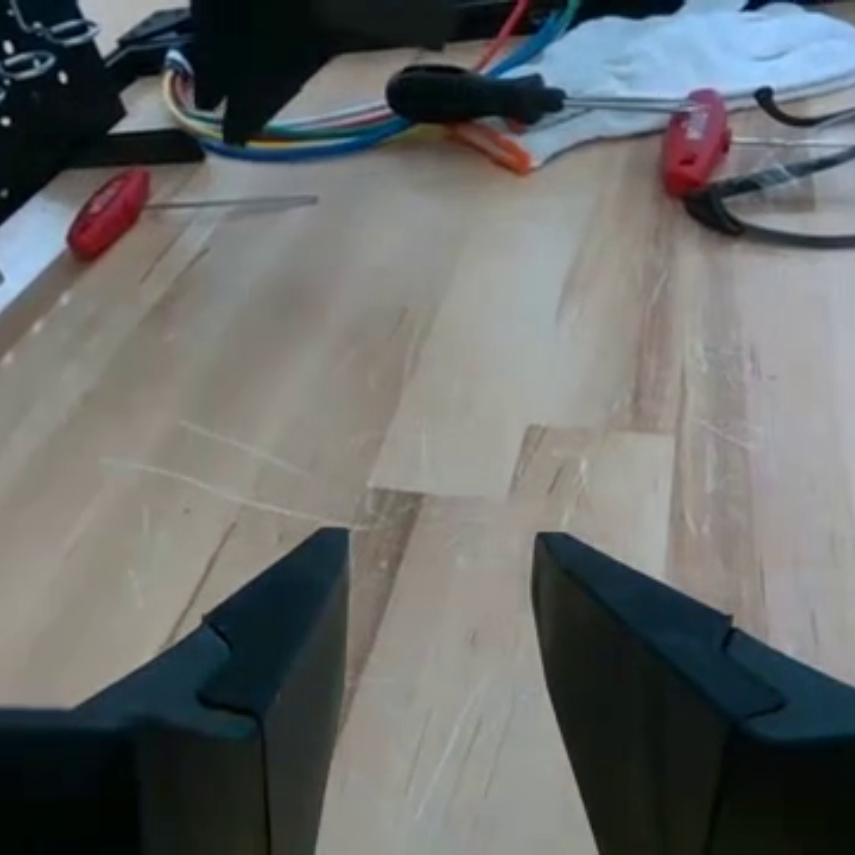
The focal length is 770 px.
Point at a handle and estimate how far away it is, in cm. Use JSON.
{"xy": [438, 93], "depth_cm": 38.1}
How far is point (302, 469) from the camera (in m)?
0.25
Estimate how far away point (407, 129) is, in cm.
42.0
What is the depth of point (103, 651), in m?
0.22
